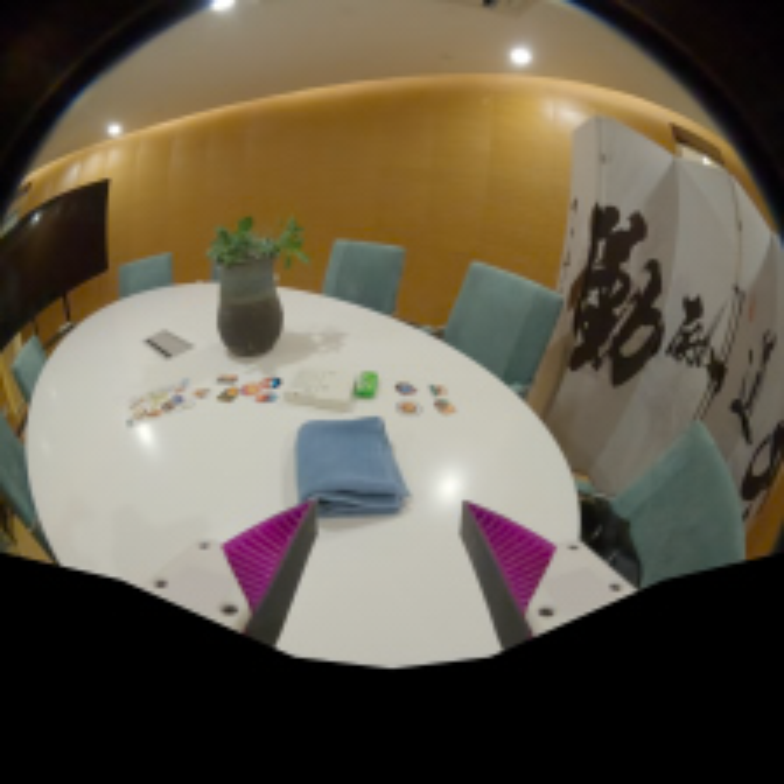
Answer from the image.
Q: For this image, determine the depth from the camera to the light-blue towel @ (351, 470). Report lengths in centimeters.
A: Roughly 46.1 cm.
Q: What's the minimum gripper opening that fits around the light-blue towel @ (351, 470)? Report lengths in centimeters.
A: It measures about 15.2 cm.
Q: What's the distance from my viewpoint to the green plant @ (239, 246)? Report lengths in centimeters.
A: Roughly 65.6 cm from the viewpoint.
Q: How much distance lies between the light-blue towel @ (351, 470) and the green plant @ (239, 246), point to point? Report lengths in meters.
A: About 0.627 m, straight-line.
